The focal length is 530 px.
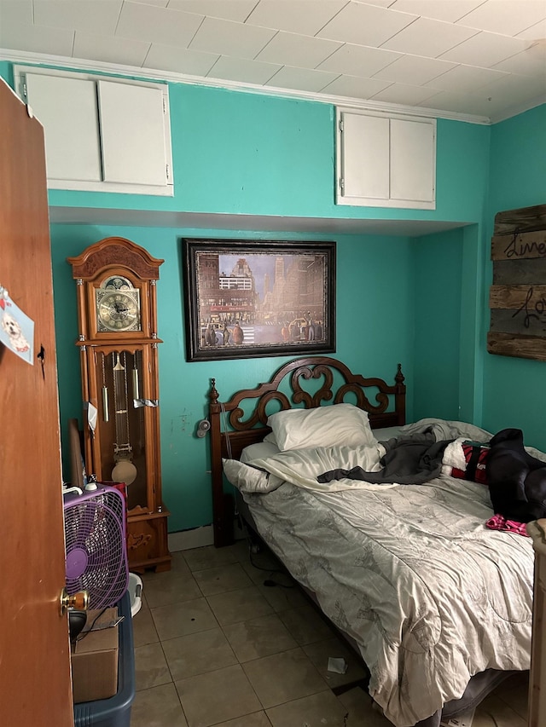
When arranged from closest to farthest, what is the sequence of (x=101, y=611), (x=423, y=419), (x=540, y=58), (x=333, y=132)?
1. (x=101, y=611)
2. (x=540, y=58)
3. (x=333, y=132)
4. (x=423, y=419)

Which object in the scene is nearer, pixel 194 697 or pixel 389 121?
pixel 194 697

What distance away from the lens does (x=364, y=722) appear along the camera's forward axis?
1947 millimetres

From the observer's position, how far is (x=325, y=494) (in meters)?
2.54

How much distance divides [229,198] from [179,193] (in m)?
0.26

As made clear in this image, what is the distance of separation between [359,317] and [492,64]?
1.71 meters

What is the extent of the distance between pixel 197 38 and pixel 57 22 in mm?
534

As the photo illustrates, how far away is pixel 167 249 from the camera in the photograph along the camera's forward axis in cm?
314

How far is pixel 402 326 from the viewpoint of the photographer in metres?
3.85

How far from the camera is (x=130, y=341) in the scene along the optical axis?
2811 mm

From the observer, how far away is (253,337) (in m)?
3.39

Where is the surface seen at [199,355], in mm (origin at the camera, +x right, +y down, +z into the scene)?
(-455, -47, 3248)

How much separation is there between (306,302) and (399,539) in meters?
1.82

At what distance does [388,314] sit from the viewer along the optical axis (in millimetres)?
3797

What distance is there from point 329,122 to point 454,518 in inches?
82.7

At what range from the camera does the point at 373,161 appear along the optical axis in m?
2.93

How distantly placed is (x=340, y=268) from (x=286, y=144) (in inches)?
42.0

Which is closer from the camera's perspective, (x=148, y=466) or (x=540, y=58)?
(x=540, y=58)

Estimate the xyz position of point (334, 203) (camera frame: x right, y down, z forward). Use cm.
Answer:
(34, -88, 289)

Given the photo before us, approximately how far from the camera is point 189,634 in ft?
8.21

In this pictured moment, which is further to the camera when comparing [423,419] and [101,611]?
[423,419]

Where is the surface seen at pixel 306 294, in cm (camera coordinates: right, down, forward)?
(22, -46, 350)

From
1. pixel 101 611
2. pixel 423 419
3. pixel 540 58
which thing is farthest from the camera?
pixel 423 419
